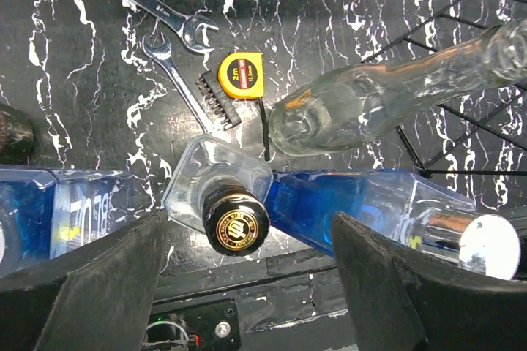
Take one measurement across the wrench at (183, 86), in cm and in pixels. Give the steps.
Real size ~ 12.2 cm
Edge pixels: (157, 46), (212, 129)
Size in pixels = sqrt((212 - 157)**2 + (129 - 46)**2) = 100 px
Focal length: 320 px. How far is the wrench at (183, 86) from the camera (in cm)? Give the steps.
Depth = focal length * real size / size in pixels = 320 * 12.2 / 100 = 39.0 cm
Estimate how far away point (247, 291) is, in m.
0.433
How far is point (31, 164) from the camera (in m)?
0.359
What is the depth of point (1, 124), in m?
0.281
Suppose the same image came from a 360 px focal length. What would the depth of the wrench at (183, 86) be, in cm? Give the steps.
Depth = focal length * real size / size in pixels = 360 * 12.2 / 100 = 43.9 cm
